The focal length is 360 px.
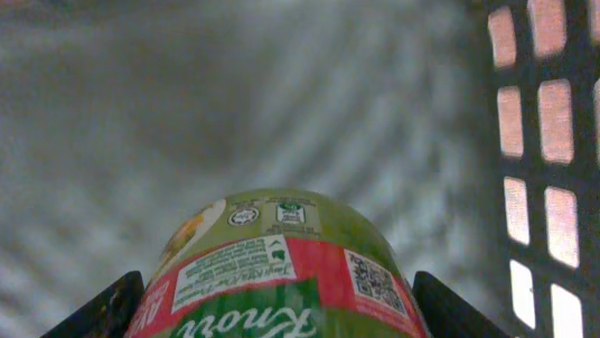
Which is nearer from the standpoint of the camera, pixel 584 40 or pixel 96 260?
pixel 584 40

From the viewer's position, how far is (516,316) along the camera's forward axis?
16.8 centimetres

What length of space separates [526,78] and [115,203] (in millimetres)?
192

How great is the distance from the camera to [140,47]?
17.1 centimetres

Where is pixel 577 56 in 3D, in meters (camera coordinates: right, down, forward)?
(0.084, -0.034, 0.114)

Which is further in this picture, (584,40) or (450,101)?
(450,101)

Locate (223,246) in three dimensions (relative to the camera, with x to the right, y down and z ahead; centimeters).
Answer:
(-1.5, 1.5, 7.1)

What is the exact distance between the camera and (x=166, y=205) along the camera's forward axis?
7.23 inches

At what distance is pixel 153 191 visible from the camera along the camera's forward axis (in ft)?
0.599

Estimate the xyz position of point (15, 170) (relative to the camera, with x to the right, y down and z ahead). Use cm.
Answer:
(-15.0, 0.1, 18.2)

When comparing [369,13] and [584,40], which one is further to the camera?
[369,13]

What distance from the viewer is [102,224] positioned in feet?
0.611

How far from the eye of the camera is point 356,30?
0.546 feet

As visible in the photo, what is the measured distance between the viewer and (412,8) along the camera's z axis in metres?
0.157

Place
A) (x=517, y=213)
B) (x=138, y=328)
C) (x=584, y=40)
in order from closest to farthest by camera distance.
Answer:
(x=138, y=328) → (x=584, y=40) → (x=517, y=213)

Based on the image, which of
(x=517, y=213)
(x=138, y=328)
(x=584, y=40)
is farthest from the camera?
(x=517, y=213)

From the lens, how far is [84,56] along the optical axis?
16.9cm

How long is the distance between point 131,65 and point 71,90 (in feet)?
0.110

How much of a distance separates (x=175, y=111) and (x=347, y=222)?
126mm

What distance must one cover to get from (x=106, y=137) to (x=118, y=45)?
0.151ft

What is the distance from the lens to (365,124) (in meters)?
0.175

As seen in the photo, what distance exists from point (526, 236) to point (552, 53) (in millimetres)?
73
